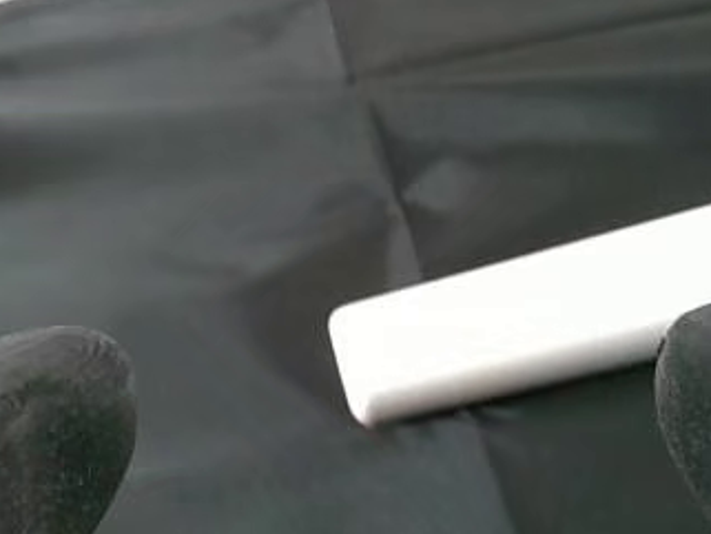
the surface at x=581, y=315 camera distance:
180 mm
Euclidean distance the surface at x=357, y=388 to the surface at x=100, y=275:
109 mm
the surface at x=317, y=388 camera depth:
194 mm
